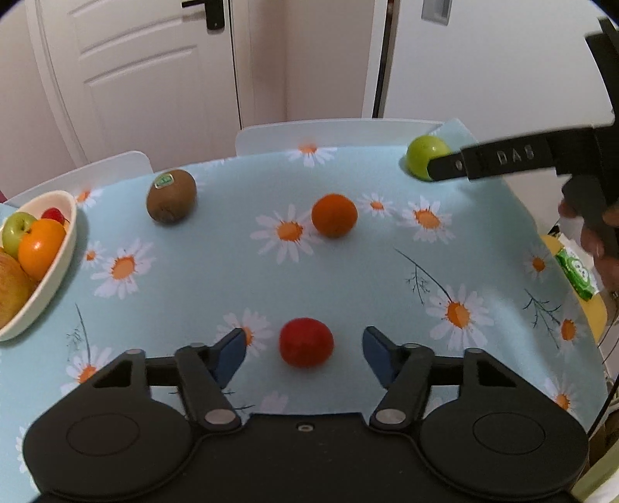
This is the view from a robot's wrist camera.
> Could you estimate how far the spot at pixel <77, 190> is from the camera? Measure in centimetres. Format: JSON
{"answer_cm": 28}
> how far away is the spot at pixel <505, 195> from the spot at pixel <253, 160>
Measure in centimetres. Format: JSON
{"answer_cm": 28}
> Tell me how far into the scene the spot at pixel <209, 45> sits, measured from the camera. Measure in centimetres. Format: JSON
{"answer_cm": 80}
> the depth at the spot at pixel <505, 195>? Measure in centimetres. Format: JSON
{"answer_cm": 25}
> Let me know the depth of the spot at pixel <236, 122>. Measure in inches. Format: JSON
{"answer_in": 43}
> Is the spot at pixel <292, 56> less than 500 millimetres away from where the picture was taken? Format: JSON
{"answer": false}
